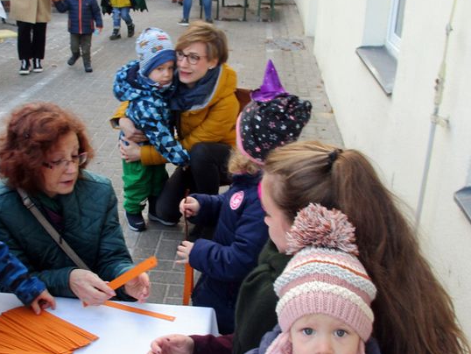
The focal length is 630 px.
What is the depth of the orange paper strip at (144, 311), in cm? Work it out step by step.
Edges: (105, 302), (175, 320)
Actual size ≈ 24.4 cm
Apparent size = √((175 − 105)² + (320 − 302)²) = 72 px
Depth = focal length × actual size / apparent size = 630 × 24.4 / 72 = 213.5 cm
